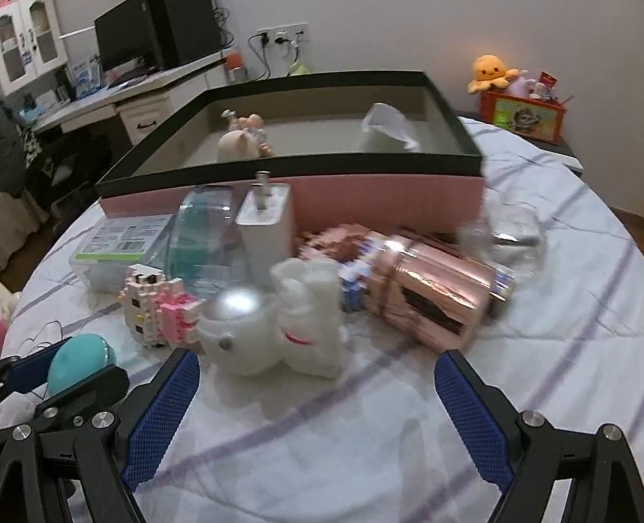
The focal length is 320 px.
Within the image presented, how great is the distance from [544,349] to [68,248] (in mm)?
373

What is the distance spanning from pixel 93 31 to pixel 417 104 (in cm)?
224.3

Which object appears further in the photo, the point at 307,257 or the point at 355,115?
the point at 355,115

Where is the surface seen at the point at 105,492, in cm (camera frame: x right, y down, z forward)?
(-4.3, 4.6, 4.1)

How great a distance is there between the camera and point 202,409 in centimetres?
13.1

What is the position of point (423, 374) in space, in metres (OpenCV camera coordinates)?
(0.046, 0.051, 0.135)

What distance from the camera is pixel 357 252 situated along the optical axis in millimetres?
173

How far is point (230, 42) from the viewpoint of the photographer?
1227 mm

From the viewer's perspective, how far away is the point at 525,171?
24.4cm

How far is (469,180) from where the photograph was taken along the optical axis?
168mm

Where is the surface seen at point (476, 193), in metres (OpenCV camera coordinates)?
(0.091, -0.040, 0.173)

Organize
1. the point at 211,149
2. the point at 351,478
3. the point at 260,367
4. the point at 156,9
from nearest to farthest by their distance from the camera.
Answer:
the point at 351,478 < the point at 260,367 < the point at 211,149 < the point at 156,9

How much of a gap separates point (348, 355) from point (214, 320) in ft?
0.208

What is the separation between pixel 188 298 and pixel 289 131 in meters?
0.250

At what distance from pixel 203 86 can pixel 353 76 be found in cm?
106.6

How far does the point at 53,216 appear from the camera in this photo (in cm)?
179.9

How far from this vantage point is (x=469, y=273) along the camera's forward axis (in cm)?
12.6

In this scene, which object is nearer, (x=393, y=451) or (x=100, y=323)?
(x=393, y=451)

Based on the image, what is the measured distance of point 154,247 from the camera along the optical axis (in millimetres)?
175

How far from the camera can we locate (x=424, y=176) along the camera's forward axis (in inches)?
6.72

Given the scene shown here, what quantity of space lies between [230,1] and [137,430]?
163.0 centimetres

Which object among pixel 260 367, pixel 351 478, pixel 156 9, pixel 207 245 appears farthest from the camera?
pixel 156 9

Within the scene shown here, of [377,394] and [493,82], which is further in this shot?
[493,82]
